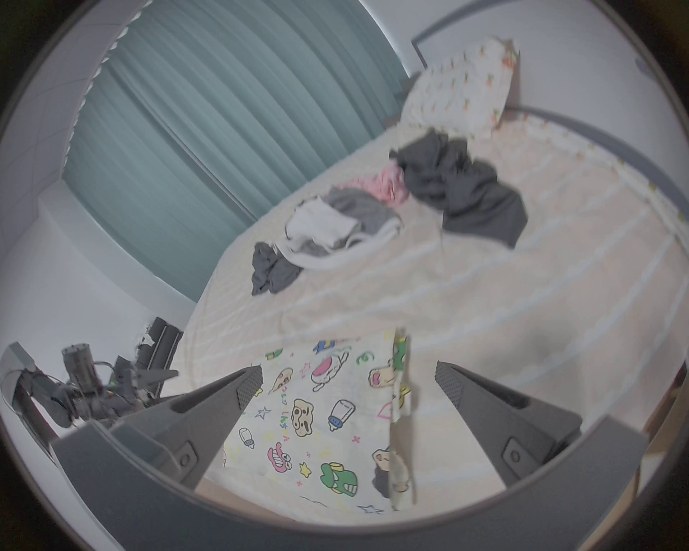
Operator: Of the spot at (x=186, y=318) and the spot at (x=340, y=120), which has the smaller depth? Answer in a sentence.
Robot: Between the spot at (x=186, y=318) and the spot at (x=340, y=120), the one more in the foreground is the spot at (x=340, y=120).
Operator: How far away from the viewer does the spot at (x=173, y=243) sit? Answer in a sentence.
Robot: In this image, the depth of the spot at (x=173, y=243) is roughly 152.1cm.
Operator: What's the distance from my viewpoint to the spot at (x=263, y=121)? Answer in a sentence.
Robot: The estimated depth of the spot at (x=263, y=121) from the camera is 103.5cm.
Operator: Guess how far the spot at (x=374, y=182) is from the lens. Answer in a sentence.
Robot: From where the picture was taken, the spot at (x=374, y=182) is about 43.0cm away.
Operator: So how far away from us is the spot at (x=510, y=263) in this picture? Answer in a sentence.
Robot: The spot at (x=510, y=263) has a depth from the camera of 20.2cm.
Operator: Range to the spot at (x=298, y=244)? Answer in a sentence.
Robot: The range from the camera to the spot at (x=298, y=244) is 46.9cm.
